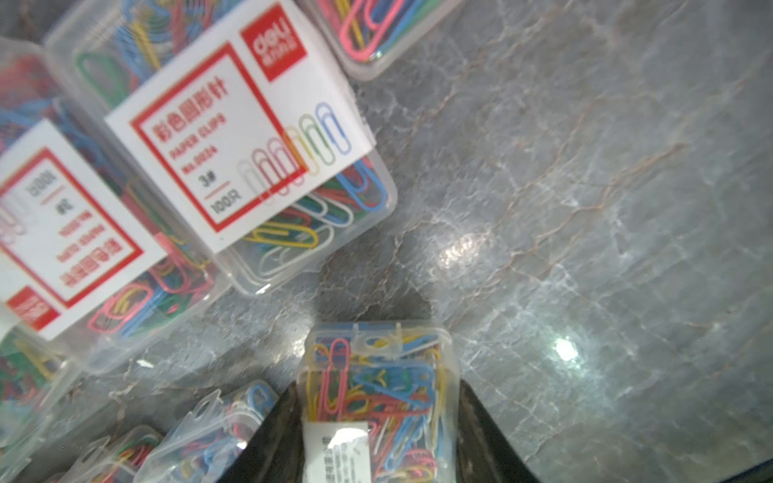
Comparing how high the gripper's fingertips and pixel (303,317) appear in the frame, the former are lower.
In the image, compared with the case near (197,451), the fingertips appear higher.
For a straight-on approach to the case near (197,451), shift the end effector 0.067 m left and 0.021 m down.
